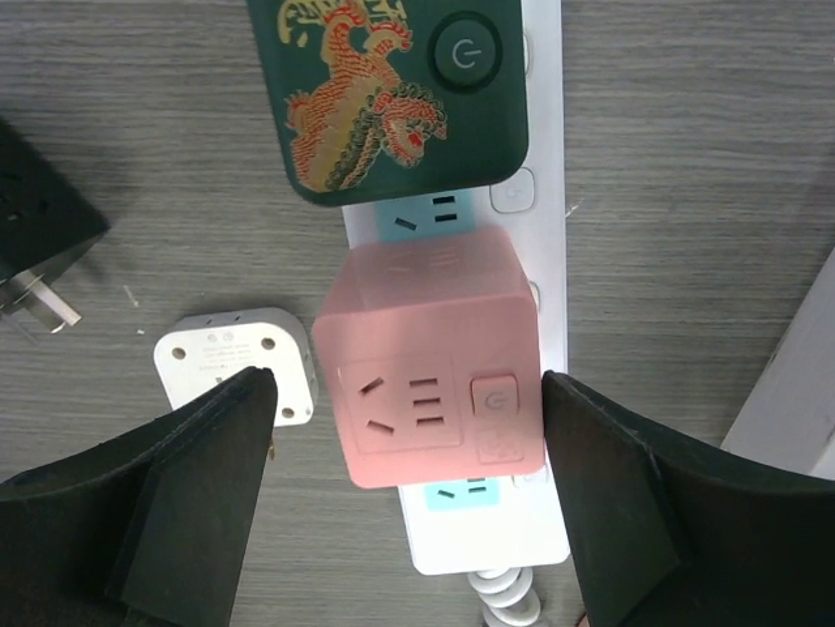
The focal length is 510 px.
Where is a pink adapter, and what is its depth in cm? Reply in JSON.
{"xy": [427, 338], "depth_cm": 13.3}
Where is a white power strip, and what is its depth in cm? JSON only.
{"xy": [505, 523], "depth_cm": 24.0}
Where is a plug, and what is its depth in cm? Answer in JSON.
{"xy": [50, 225], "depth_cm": 18.6}
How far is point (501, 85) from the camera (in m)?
0.108
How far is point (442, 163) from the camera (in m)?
0.115
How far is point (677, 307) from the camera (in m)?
0.226
